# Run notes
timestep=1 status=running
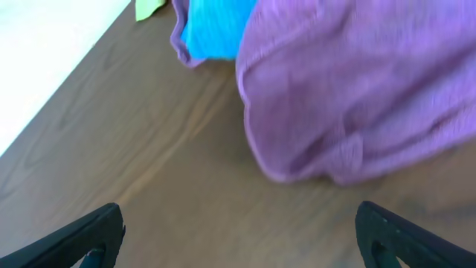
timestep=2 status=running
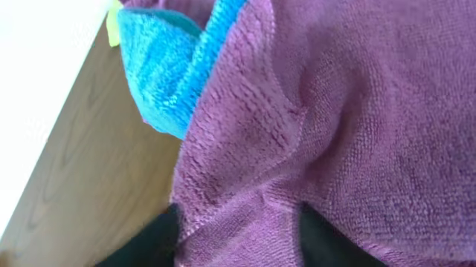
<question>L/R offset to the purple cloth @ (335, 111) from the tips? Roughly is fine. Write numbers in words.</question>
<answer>Right by two inches</answer>
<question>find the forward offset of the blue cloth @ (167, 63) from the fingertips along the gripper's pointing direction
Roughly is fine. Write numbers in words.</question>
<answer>Three inches</answer>
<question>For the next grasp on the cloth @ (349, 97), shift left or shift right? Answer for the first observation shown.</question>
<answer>Right</answer>
